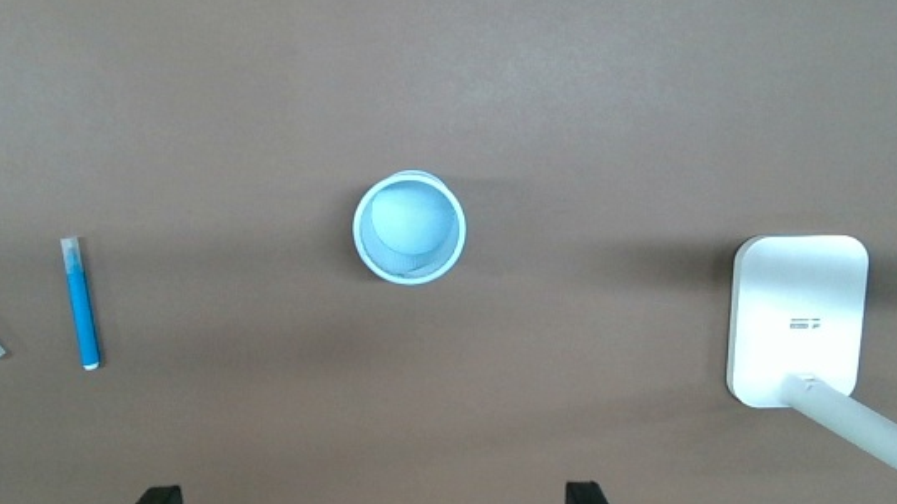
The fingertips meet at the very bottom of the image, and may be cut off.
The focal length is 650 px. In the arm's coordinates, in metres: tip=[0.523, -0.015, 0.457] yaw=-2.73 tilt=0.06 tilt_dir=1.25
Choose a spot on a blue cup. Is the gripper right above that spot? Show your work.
Blue cup: at (408, 227)
Spot straight below the gripper: (422, 245)
Offset right in the image ≈ -0.013 m
Offset up in the image ≈ 0.015 m
Image right, in the arm's axes = (cos(yaw), sin(yaw)) = (cos(-2.73), sin(-2.73)) = (-0.916, -0.400)
Image up, in the arm's axes = (-sin(yaw), cos(yaw)) = (0.400, -0.916)
Move = offset right × image right + offset up × image up = -0.013 × (-0.916, -0.400) + 0.015 × (0.400, -0.916) = (0.018, -0.009) m
Goal = tip + move = (0.523, -0.015) + (0.018, -0.009) = (0.541, -0.024) m
Length of the move = √(0.018² + (-0.009)²) = 0.02012 m
Lined up (within 0.02 m)? 0.02012 ≥ 0.02, so no
